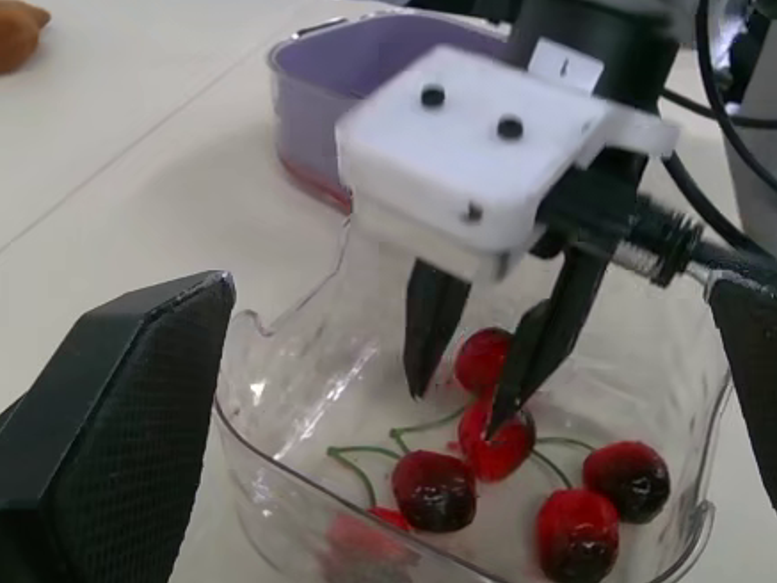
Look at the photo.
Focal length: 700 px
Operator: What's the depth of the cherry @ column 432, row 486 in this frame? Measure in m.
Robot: 0.232
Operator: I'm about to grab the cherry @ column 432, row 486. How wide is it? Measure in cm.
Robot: 2.7
